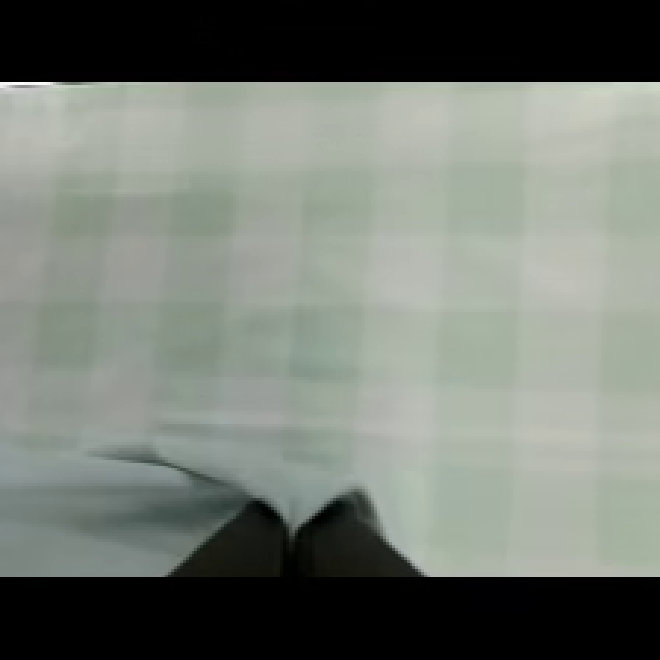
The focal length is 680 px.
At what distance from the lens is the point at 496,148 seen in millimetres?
355

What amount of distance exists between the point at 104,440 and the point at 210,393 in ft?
0.221

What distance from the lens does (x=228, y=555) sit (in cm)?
14.0

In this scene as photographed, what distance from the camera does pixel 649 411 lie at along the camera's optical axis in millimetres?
322

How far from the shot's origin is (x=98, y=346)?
15.50 inches

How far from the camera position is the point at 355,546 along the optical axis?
14.5 cm

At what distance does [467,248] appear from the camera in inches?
13.83

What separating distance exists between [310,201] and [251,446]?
0.139 m

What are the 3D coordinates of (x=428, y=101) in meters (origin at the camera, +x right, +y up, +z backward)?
(0.077, 0.144, -0.366)

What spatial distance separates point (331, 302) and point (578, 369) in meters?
0.129

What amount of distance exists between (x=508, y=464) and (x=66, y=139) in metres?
0.319

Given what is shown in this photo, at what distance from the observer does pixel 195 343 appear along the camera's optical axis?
0.380 metres

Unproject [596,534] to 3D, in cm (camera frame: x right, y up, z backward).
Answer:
(14.6, -7.9, -31.9)

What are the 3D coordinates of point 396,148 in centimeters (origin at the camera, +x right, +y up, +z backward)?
(6.0, 11.9, -36.7)

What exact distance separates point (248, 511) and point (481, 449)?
0.656 ft

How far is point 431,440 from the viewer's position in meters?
0.343

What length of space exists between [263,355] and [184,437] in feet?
0.209

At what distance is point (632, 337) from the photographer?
32.8cm
